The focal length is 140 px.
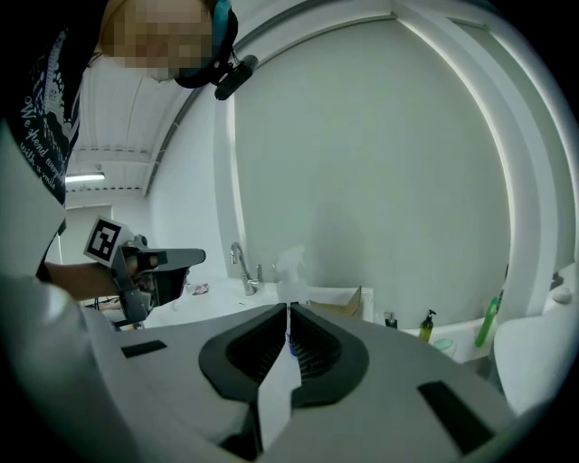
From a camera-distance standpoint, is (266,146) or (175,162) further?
(175,162)

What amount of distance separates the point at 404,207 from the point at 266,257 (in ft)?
2.643

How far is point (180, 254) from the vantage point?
169mm

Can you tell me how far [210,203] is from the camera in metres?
0.826

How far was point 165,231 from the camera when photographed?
1.534 meters

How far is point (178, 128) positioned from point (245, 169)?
1.428m

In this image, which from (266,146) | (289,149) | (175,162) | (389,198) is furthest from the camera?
(175,162)

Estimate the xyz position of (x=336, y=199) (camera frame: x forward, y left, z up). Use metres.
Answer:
(0.626, -0.226, 0.152)

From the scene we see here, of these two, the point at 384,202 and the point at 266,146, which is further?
the point at 266,146

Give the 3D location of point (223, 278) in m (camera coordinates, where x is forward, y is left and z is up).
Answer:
(0.821, 0.432, -0.315)

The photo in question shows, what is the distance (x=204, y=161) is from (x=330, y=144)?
875 millimetres

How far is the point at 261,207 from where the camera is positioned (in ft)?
2.807

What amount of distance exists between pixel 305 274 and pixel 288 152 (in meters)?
0.707

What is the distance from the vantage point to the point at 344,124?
0.553 m

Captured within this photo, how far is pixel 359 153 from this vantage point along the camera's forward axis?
1.788ft

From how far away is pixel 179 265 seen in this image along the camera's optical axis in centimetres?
16.4

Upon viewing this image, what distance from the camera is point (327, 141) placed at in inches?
23.91

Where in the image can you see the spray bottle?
[288, 267]
